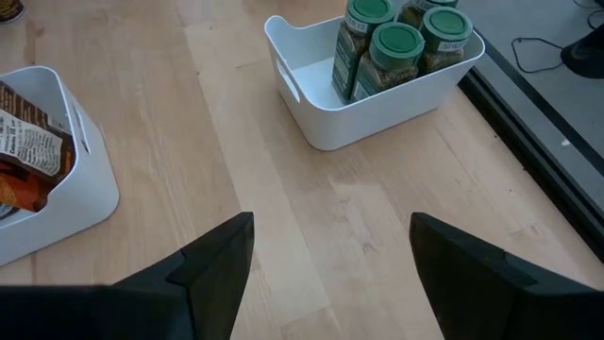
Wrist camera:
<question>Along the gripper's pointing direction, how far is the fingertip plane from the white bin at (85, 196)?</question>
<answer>I'd say 13.1 cm.</answer>
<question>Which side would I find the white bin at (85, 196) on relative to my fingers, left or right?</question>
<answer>Hmm, left.</answer>
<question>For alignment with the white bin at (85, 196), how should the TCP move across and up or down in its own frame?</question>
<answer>The gripper should go 19.2 cm to the left and 5.3 cm down.</answer>
